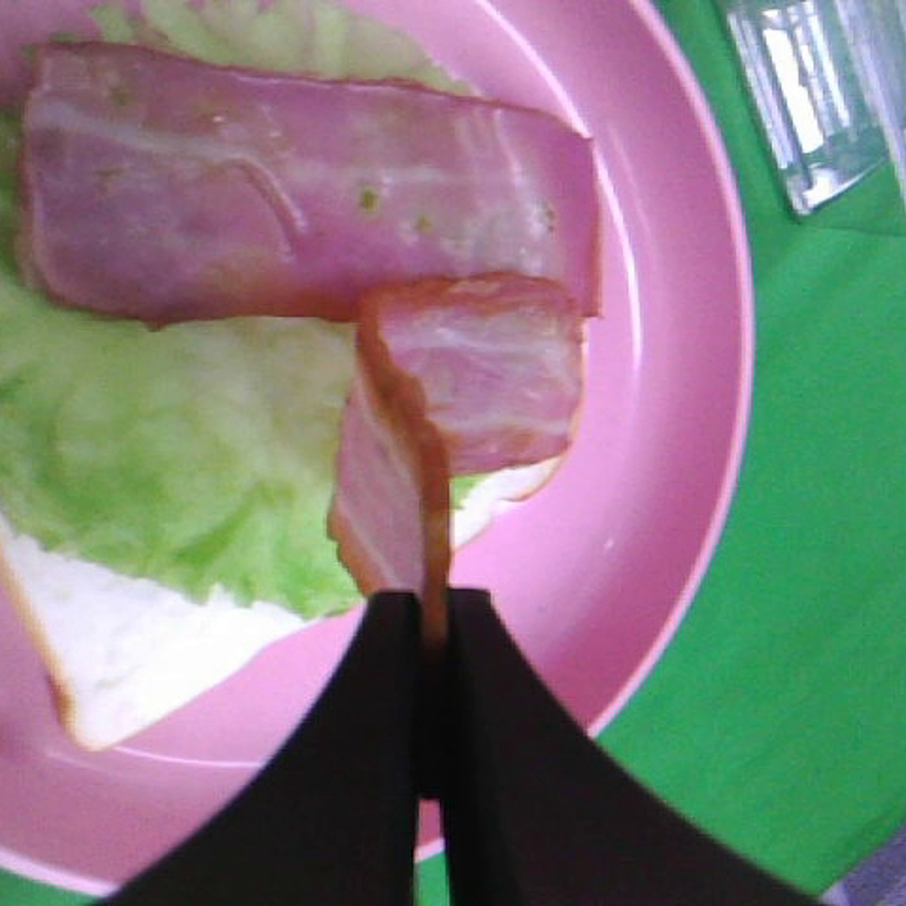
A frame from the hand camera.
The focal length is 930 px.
1. Tell me how wide the bacon at pixel (195, 189) is.
Somewhere near 41 millimetres.
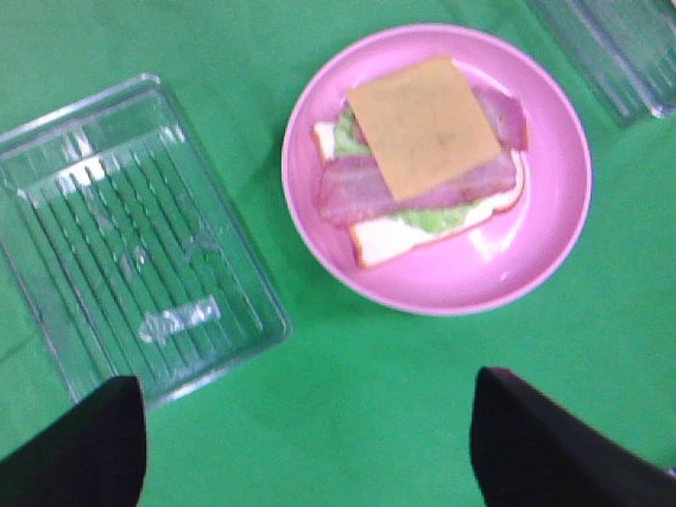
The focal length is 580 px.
2. Tell me how wide the plate at pixel (482, 267) is.
Somewhere near 210 millimetres.
